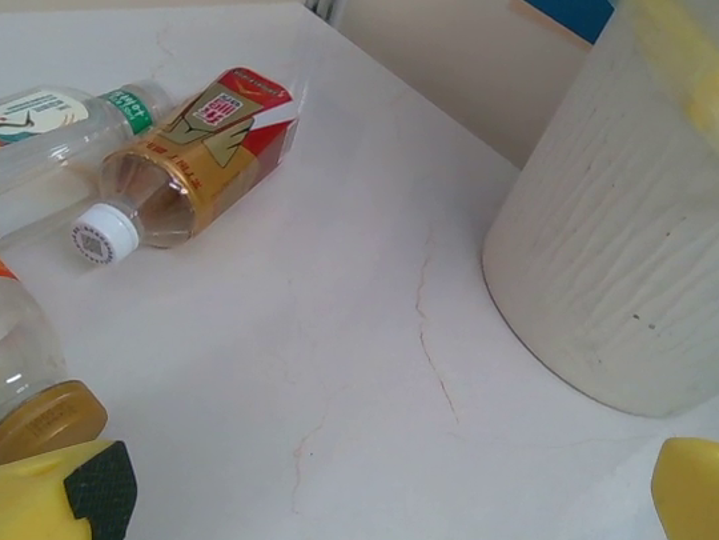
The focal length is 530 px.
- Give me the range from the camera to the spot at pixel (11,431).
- About 19.9 cm.
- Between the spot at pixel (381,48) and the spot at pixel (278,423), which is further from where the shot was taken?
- The spot at pixel (381,48).
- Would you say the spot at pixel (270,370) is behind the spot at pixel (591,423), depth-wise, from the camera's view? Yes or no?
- No.
